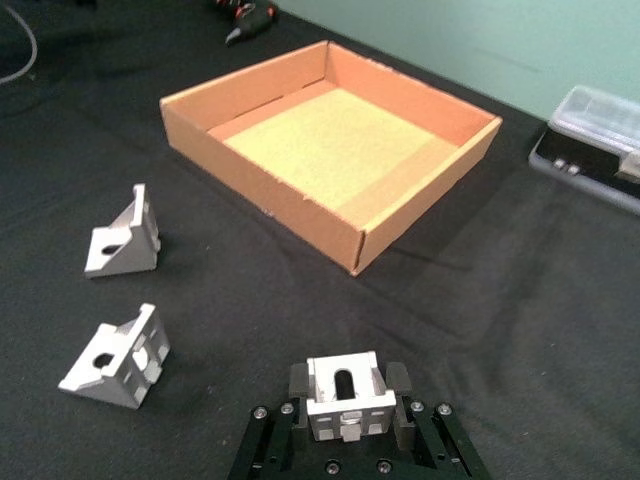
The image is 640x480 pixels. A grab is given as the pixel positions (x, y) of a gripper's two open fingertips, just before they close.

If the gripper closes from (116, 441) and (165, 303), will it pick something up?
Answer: Yes

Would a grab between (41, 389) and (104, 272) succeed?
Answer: No

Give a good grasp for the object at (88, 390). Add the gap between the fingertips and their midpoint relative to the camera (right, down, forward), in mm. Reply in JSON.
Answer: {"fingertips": [[89, 436], [180, 310]], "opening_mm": 69, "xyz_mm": [-87, 61, 189]}

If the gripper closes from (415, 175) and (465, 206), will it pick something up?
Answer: Yes

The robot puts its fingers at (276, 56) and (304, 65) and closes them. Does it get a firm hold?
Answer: No

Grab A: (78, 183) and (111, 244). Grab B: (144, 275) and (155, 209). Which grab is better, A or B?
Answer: B

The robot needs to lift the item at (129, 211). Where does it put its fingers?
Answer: [[114, 208], [154, 276]]

